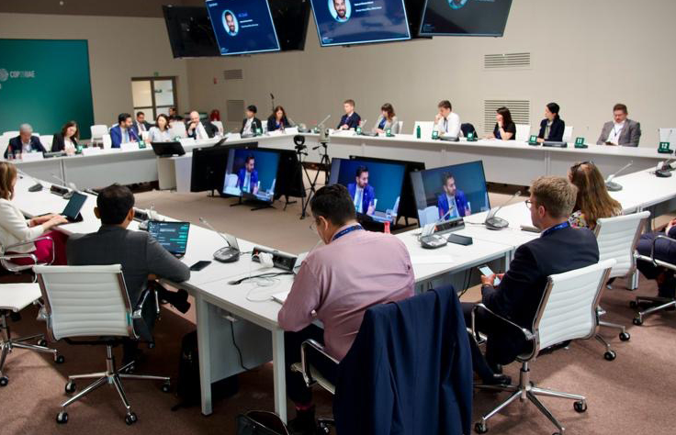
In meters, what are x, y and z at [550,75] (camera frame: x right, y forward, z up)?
(3.36, 10.05, 2.24)

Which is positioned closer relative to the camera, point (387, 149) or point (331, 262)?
point (331, 262)

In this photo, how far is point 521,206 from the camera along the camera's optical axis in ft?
17.2

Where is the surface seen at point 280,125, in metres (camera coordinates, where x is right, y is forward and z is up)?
(-1.07, 11.75, 1.71)

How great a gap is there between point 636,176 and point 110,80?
1373 cm

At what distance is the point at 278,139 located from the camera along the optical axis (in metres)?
11.3

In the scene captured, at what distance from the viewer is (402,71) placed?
1211 cm

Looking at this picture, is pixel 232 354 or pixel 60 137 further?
pixel 60 137

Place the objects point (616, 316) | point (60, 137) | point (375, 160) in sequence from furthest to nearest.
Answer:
point (60, 137), point (375, 160), point (616, 316)

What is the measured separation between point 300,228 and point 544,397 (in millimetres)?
4451

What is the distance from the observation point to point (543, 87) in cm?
1017

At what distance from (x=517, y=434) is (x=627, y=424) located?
1.92 ft

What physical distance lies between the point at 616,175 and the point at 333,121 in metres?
7.24

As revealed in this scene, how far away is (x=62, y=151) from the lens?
903 centimetres

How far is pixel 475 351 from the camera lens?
3.30 m

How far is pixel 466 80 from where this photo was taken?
36.6 feet

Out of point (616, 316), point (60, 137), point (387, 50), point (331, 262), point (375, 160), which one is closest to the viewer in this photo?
point (331, 262)

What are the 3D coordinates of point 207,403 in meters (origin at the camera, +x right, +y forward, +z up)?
(-0.70, 3.38, -1.00)

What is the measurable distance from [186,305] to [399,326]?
1773mm

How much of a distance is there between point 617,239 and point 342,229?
219 cm

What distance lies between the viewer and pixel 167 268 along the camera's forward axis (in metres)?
3.30

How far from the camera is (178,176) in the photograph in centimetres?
949
